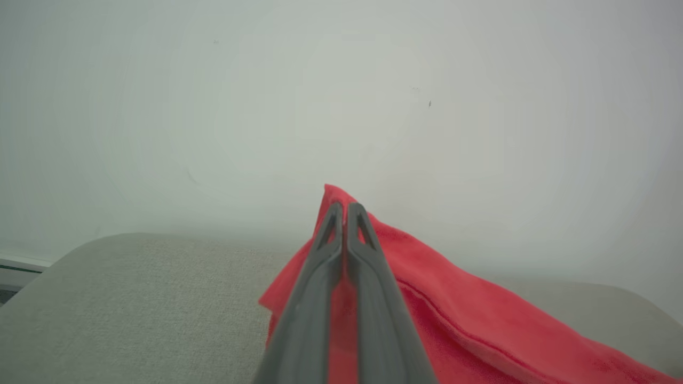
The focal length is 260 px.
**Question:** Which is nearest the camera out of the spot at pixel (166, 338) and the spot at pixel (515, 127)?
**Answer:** spot at pixel (166, 338)

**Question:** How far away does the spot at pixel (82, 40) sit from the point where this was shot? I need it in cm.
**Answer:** 36.2

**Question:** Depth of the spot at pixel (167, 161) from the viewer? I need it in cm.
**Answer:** 45.4

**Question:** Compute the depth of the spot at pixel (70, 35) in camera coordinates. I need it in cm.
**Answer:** 35.7

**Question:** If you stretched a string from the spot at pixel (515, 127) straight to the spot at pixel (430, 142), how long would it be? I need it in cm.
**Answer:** 15.6

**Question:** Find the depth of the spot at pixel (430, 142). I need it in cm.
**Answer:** 46.9

